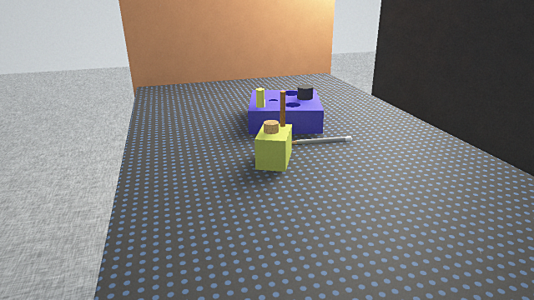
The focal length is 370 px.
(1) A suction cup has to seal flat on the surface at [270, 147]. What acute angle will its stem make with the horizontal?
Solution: 0 deg
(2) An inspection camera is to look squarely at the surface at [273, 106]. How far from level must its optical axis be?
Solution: 89 deg
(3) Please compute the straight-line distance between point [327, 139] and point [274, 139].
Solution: 6 inches
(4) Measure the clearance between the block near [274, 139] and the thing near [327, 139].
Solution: 1 inch
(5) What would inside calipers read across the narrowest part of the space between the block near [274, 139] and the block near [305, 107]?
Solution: 3 inches
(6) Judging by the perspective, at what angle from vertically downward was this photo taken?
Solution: 66 deg
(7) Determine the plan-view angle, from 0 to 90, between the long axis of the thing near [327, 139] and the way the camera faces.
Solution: 82 deg
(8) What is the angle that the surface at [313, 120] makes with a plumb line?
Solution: 0 deg
